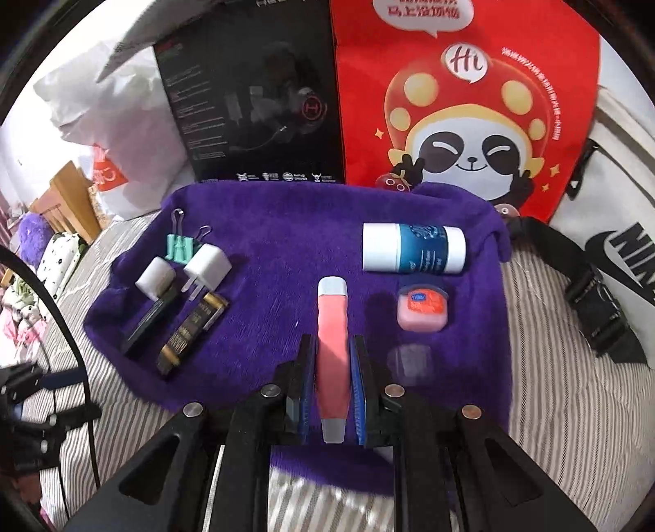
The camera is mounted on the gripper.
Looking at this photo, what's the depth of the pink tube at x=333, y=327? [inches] 4.9 inches
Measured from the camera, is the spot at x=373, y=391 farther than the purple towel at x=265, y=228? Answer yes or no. no
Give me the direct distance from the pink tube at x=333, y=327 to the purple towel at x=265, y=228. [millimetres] 148 millimetres
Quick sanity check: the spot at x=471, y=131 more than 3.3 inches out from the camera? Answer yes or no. yes
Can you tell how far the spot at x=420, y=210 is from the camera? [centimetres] 19.5 centimetres
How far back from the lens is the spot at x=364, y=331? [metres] 0.166 metres
